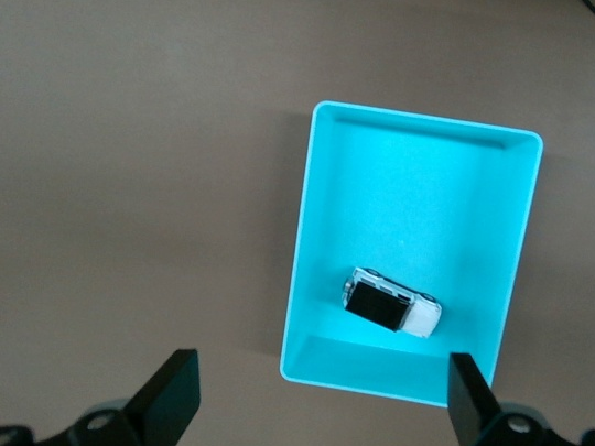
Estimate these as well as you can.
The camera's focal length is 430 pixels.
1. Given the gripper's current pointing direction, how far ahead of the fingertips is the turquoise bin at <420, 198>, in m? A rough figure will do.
0.33 metres
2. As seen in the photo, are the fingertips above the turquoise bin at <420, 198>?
no
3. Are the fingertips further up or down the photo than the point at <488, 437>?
up
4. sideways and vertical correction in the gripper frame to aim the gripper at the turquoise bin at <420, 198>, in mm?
right by 89 millimetres, up by 30 millimetres
